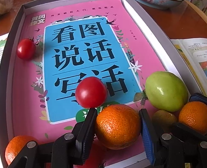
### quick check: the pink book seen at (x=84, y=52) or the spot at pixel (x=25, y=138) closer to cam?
The closer one is the spot at pixel (x=25, y=138).

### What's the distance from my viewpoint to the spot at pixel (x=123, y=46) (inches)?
The spot at pixel (x=123, y=46) sits about 7.2 inches away.

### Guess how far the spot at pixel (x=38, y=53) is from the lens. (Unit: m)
0.168 meters or so.

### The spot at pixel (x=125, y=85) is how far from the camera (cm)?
It's 15.5 centimeters away.

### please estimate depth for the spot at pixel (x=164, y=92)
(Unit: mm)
The spot at pixel (x=164, y=92) sits about 116 millimeters away.

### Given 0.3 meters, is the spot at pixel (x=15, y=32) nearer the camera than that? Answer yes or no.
yes

